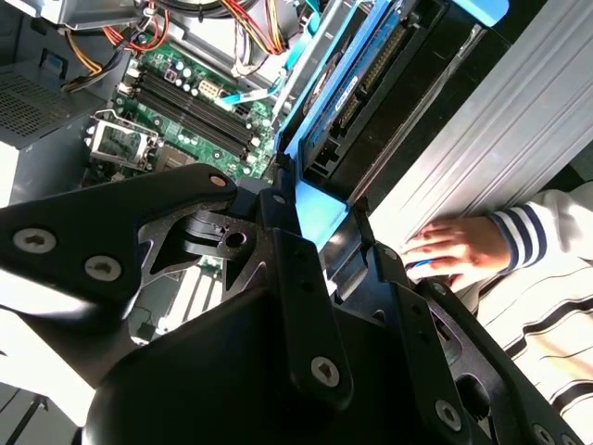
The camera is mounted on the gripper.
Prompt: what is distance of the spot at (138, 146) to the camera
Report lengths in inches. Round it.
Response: 17 inches

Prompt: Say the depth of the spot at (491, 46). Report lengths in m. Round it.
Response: 0.22 metres

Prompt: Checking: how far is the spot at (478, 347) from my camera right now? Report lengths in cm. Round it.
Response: 10 centimetres

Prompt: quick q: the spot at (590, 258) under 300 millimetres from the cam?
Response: No

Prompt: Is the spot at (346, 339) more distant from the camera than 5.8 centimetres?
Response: Yes

